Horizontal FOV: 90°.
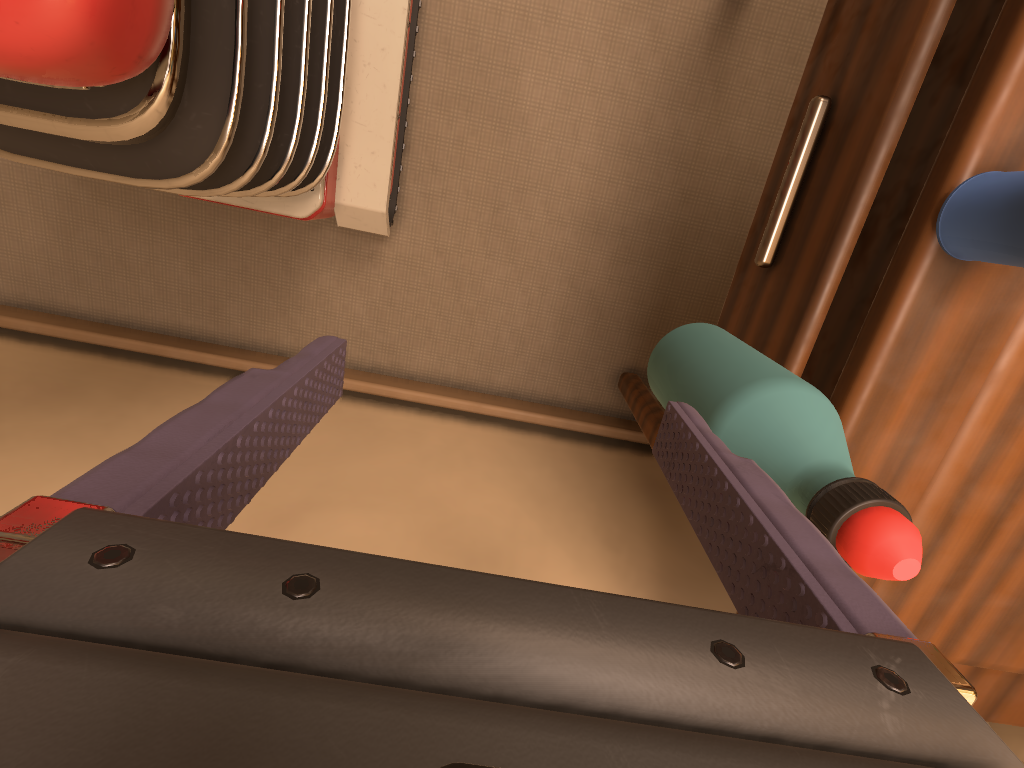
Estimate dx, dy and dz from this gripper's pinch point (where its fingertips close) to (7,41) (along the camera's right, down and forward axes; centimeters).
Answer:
(-31.8, -22.3, 11.9)

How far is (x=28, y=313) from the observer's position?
1.192 m

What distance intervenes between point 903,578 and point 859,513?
2.6 centimetres

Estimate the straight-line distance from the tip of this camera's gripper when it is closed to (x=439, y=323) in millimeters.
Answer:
1051

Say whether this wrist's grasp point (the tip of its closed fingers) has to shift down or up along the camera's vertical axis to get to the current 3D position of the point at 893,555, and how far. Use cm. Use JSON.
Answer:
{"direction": "down", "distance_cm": 5.7}

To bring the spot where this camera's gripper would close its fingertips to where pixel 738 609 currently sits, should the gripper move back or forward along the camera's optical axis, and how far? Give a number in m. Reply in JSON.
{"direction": "back", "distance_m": 0.076}

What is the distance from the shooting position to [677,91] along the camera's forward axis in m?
1.066

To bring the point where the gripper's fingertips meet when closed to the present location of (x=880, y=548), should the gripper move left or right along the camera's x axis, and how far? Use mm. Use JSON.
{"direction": "right", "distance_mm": 140}

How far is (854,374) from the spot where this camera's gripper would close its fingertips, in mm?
363

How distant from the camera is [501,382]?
128.6 cm

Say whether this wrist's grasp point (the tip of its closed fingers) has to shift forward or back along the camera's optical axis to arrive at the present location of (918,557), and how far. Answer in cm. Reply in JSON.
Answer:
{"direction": "back", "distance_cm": 2.0}

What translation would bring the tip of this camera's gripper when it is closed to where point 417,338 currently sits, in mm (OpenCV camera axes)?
(-226, -116, 1038)

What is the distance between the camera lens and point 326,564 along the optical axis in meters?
0.072

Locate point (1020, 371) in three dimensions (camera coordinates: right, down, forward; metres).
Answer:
(0.405, -0.010, 0.411)

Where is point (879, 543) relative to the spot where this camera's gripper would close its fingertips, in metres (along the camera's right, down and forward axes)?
(0.140, 0.054, -0.016)

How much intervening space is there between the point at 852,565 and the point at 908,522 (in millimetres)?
26

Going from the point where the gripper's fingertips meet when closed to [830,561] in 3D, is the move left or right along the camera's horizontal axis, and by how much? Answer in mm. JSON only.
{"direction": "right", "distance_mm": 76}

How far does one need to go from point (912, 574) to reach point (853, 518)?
2.5cm

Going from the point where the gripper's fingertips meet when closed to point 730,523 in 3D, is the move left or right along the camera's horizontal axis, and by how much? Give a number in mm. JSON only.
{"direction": "right", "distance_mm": 64}

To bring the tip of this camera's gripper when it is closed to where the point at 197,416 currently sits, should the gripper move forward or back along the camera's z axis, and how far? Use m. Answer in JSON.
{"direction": "back", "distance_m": 0.085}
